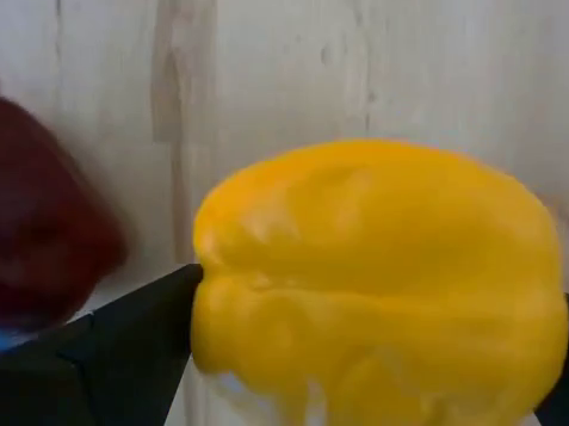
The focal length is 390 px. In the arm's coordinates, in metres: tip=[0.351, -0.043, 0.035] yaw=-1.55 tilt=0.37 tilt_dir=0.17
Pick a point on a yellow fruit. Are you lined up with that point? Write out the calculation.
Yellow fruit: pixel (377, 283)
Spot straight below the gripper: (344, 282)
Error right in the image ≈ 0.005 m
Error up in the image ≈ 0.006 m
Image right, in the arm's axes = (cos(yaw), sin(yaw)) = (cos(-1.55), sin(-1.55)) = (0.021, -1.000)
Image up, in the arm's axes = (-sin(yaw), cos(yaw)) = (1.000, 0.021)
Move = error right × image right + error up × image up = 0.005 × (0.021, -1.000) + 0.006 × (1.000, 0.021) = (0.006, -0.005) m
Goal = tip + move = (0.351, -0.043) + (0.006, -0.005) = (0.357, -0.048) m
Length of the move = √(0.006² + (-0.005)²) = 0.008 m
Lined up (within 0.02 m)? 0.008 < 0.02, so yes
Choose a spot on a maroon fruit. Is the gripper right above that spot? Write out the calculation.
Maroon fruit: pixel (7, 211)
Spot straight below the gripper: (344, 282)
Error right in the image ≈ -0.085 m
Error up in the image ≈ 0.020 m
Image right, in the arm's axes = (cos(yaw), sin(yaw)) = (cos(-1.55), sin(-1.55)) = (0.021, -1.000)
Image up, in the arm's axes = (-sin(yaw), cos(yaw)) = (1.000, 0.021)
Move = error right × image right + error up × image up = -0.085 × (0.021, -1.000) + 0.020 × (1.000, 0.021) = (0.018, 0.085) m
Goal = tip + move = (0.351, -0.043) + (0.018, 0.085) = (0.369, 0.042) m
Length of the move = √(0.018² + 0.085²) = 0.087 m
Lined up (within 0.02 m)? 0.087 ≥ 0.02, so no
